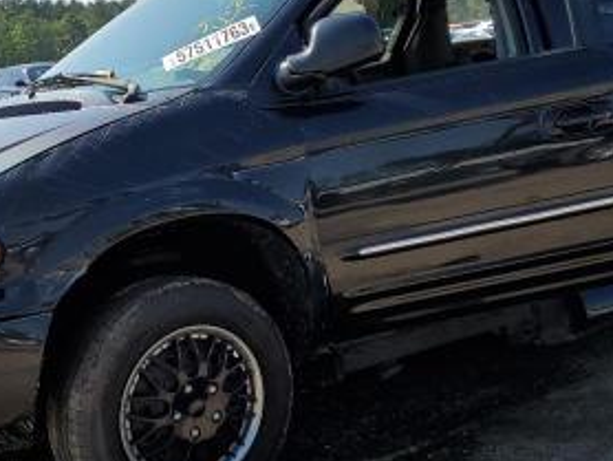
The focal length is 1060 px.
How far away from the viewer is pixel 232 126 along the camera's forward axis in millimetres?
3391

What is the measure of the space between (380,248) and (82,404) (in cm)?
112

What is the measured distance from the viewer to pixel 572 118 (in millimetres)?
3999

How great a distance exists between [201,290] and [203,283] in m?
0.03

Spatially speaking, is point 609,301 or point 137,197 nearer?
point 137,197

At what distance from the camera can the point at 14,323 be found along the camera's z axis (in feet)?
9.93

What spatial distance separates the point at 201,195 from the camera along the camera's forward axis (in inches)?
128

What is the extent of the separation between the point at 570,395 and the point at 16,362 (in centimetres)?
226

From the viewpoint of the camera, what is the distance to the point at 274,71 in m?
3.51

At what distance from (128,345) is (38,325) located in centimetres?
27

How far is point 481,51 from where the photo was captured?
4181 millimetres

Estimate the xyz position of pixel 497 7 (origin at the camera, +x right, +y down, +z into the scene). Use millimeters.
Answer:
(752, -880, 4168)

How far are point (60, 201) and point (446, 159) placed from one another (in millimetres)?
1358

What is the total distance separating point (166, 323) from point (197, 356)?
17 cm

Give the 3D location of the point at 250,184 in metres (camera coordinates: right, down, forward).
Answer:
(-0.18, -0.15, 3.36)

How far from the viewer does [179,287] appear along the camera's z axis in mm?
3264

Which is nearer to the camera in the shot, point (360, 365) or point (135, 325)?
point (135, 325)

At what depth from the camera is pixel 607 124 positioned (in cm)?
410

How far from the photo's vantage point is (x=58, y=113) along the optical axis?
362 cm

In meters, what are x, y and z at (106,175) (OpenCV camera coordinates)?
(-0.60, -0.17, 3.18)
